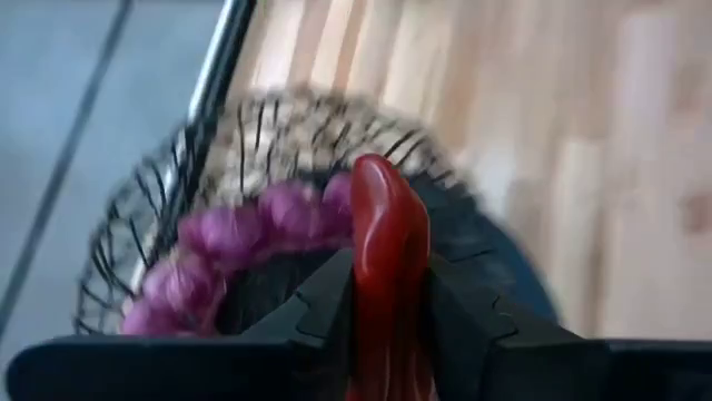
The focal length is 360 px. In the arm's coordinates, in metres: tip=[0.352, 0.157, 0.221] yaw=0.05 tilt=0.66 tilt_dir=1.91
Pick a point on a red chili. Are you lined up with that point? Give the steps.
Red chili: pixel (388, 241)
Spot straight below the gripper: (391, 266)
Error right in the image ≈ 0.003 m
Error up in the image ≈ 0.002 m
Image right, in the arm's axes = (cos(yaw), sin(yaw)) = (cos(0.05), sin(0.05)) = (0.999, 0.050)
Image up, in the arm's axes = (-sin(yaw), cos(yaw)) = (-0.050, 0.999)
Move = error right × image right + error up × image up = 0.003 × (0.999, 0.050) + 0.002 × (-0.050, 0.999) = (0.003, 0.002) m
Goal = tip + move = (0.352, 0.157) + (0.003, 0.002) = (0.355, 0.159) m
Distance to move = √(0.003² + 0.002²) = 0.004 m
Lined up (within 0.02 m)? 0.004 < 0.02, so yes
